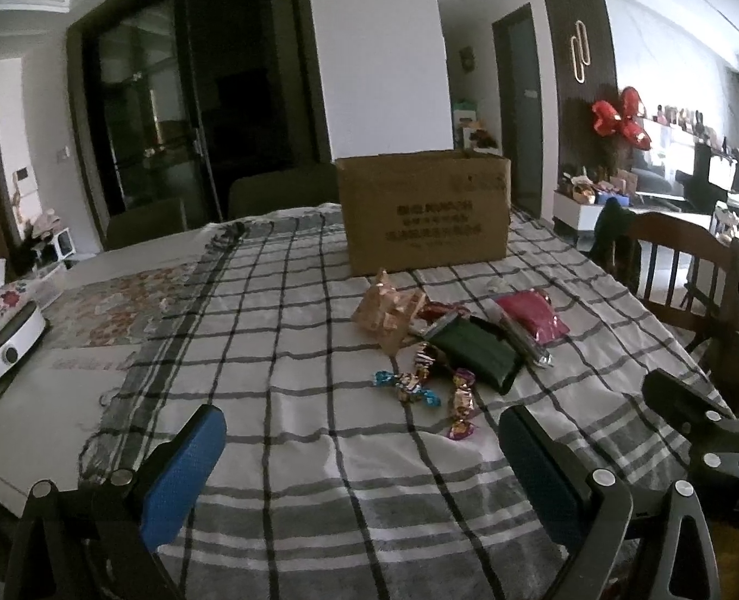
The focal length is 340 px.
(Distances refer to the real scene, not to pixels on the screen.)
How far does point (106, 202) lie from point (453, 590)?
7.760 ft

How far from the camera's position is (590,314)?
12.72 inches

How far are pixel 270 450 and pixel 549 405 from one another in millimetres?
221

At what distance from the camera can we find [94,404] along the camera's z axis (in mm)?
271

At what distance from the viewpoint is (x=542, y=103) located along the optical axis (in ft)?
7.125

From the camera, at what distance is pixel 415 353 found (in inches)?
11.27

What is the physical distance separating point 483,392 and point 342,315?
0.186 metres

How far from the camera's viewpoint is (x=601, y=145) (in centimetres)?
204.1

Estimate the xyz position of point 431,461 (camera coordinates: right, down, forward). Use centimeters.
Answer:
(4.3, 11.0, 20.8)

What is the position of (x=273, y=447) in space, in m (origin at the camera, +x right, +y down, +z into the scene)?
(-0.073, 0.112, 0.229)

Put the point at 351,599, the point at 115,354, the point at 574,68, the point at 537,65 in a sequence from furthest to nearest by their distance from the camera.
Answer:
the point at 537,65, the point at 574,68, the point at 115,354, the point at 351,599

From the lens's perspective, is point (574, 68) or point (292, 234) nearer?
point (292, 234)

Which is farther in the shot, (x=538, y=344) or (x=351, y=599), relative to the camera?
(x=538, y=344)

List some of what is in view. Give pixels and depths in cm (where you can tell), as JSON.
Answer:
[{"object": "plaid tablecloth", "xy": [279, 324], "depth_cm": 37.8}, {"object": "pink packet", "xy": [532, 316], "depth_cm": 30.9}, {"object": "white round appliance", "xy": [2, 343]}, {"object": "wooden chair", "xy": [679, 235]}, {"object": "dark green packet", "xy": [477, 354], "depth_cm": 27.1}, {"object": "brown cardboard box", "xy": [423, 213], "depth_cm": 41.9}]

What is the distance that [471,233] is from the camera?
0.439 metres

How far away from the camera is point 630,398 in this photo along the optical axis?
8.32 inches

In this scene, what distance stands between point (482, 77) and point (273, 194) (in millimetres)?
3671

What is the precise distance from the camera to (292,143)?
159.1 cm
